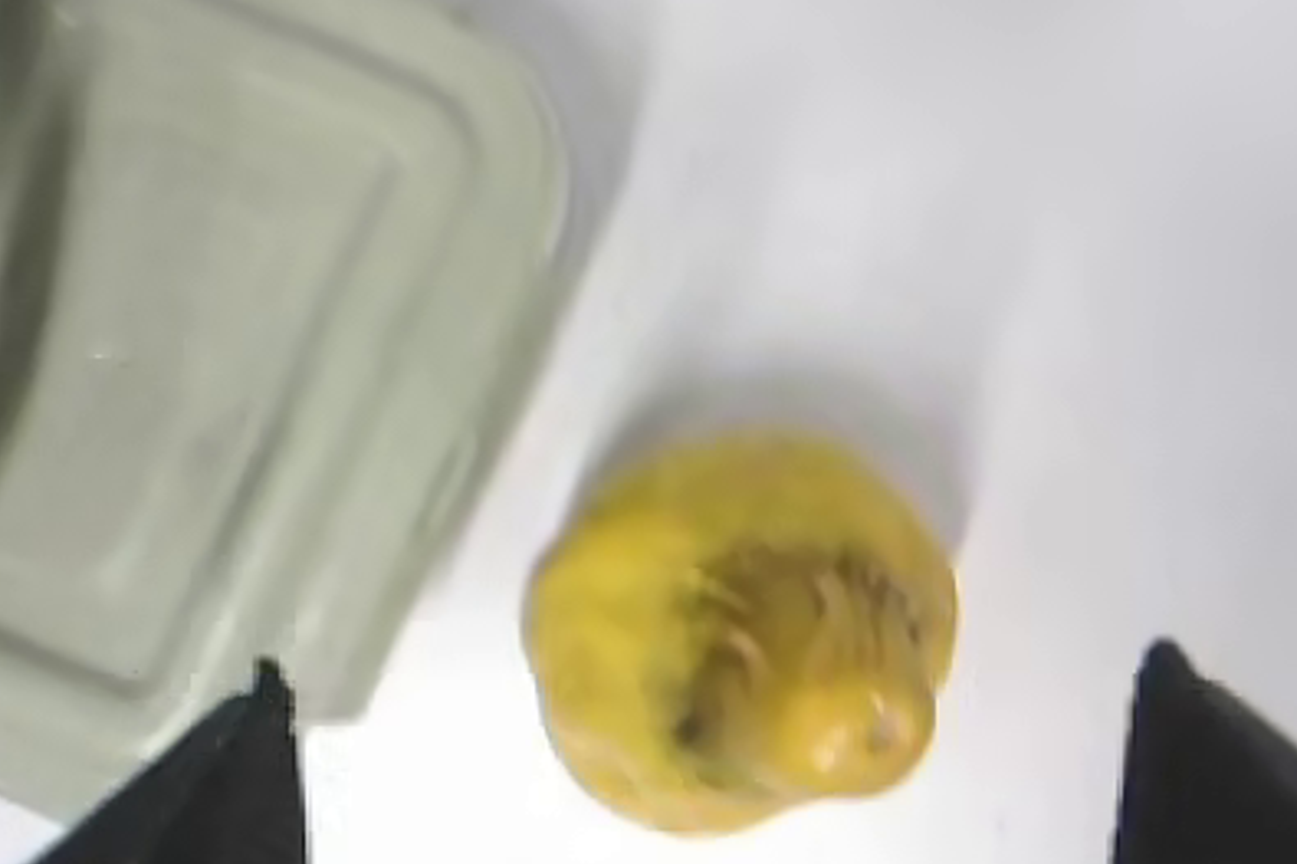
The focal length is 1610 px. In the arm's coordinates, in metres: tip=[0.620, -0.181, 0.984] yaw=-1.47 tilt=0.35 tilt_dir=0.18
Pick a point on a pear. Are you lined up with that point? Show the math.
Pear: at (747, 632)
Where the gripper would land: (718, 541)
Error right in the picture ≈ 0.005 m
Error up in the picture ≈ -0.014 m
Picture right, in the arm's axes = (cos(yaw), sin(yaw)) = (cos(-1.47), sin(-1.47)) = (0.101, -0.995)
Picture up, in the arm's axes = (-sin(yaw), cos(yaw)) = (0.995, 0.101)
Move = error right × picture right + error up × picture up = 0.005 × (0.101, -0.995) + (-0.014) × (0.995, 0.101) = (-0.013, -0.006) m
Target = tip + move = (0.620, -0.181) + (-0.013, -0.006) = (0.607, -0.187) m
Length of the move = √((-0.013)² + (-0.006)²) = 0.014 m
Lined up (within 0.02 m)? 0.014 < 0.02, so yes
